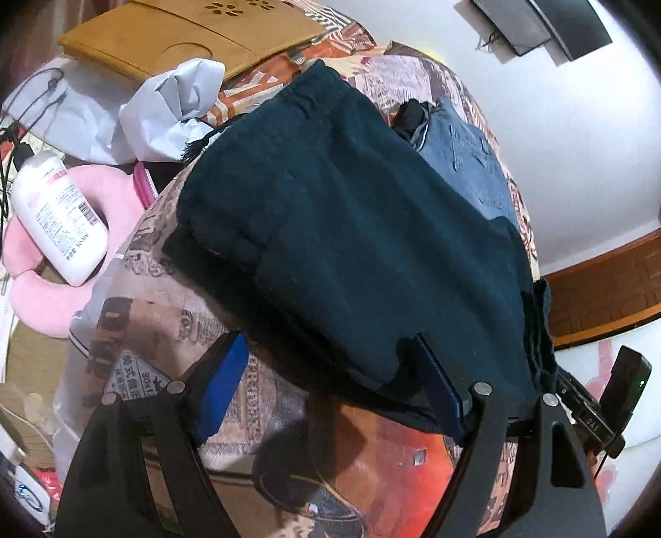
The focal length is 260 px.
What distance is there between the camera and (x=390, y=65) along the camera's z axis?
44.1 cm

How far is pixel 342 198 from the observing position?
0.399ft

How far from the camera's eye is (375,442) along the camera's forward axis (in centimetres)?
11.8

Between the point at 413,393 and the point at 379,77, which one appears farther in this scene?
the point at 379,77

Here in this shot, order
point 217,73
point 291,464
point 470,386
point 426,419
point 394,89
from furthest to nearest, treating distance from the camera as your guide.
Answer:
point 394,89, point 217,73, point 426,419, point 291,464, point 470,386

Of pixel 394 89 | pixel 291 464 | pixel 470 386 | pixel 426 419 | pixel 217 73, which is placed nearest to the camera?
pixel 470 386

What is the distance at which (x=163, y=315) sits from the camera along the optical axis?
0.311 feet

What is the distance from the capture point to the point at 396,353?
0.360 feet

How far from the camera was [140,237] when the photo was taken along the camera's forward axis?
10.4cm

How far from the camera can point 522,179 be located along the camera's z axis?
1.363 metres

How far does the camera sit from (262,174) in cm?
9.7

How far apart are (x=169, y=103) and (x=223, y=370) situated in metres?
0.247

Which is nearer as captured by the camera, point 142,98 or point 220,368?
point 220,368

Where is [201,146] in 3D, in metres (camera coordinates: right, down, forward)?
(-0.134, -0.127, 0.223)

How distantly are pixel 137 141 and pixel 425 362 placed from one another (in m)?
0.285

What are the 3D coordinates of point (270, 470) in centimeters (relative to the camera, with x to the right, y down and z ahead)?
(-2.7, 9.1, 8.7)

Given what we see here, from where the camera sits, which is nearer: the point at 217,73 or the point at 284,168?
the point at 284,168

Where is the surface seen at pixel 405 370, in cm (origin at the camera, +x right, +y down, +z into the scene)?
(3.5, 4.7, 10.9)

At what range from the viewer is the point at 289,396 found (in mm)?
110

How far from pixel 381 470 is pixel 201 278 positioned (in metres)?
0.138

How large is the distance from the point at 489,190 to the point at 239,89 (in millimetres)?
401

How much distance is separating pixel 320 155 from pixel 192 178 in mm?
65

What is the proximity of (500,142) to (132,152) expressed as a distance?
179.5 centimetres
